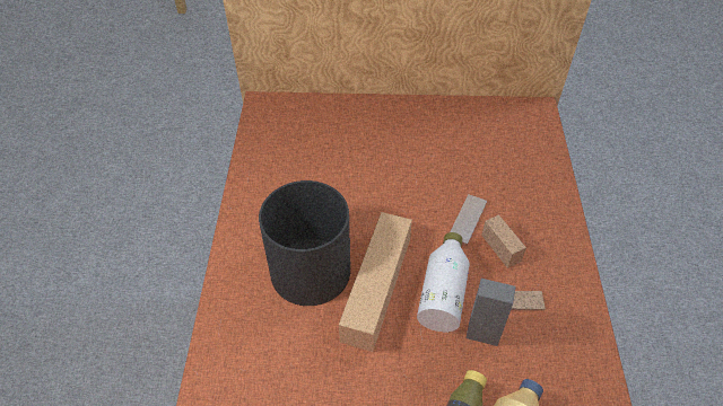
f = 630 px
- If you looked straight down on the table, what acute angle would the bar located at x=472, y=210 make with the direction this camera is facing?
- 26°.
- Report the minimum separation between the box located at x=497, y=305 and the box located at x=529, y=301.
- 3.8 cm.
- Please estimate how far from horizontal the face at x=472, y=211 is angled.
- 1°.
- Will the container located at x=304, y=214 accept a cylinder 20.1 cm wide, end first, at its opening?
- No.
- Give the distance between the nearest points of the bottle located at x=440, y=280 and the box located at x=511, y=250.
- 4.9 cm.
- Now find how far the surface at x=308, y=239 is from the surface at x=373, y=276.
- 16.0 cm.
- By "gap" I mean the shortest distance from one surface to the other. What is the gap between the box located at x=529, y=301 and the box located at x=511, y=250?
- 4.6 cm.
